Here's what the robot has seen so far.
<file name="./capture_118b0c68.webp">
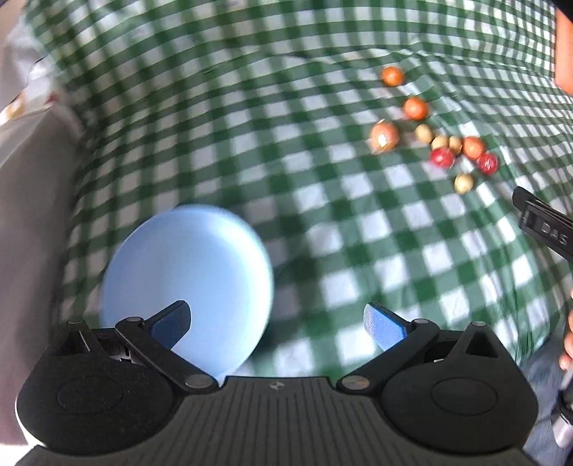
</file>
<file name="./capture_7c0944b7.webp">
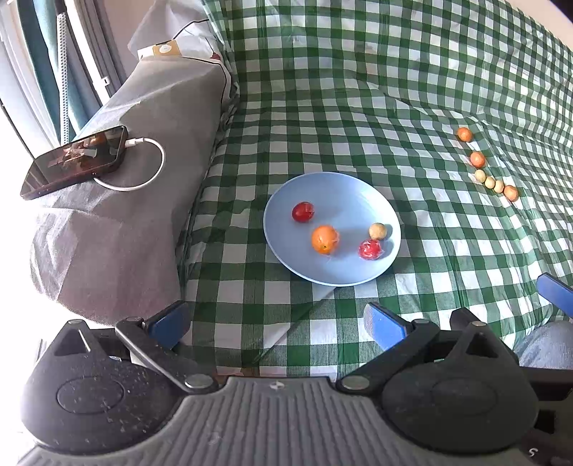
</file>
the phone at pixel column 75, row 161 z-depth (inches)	9.3
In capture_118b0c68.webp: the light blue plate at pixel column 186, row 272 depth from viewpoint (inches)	11.0
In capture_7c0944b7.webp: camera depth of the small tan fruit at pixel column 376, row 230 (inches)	14.2
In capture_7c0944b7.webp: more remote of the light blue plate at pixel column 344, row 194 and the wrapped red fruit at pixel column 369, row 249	light blue plate
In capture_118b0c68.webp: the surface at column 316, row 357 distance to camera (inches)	9.2
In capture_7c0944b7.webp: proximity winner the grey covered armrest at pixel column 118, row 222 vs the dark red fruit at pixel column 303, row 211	grey covered armrest
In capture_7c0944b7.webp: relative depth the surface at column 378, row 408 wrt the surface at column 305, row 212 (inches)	-12.8
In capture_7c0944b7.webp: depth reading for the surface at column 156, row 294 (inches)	10.2
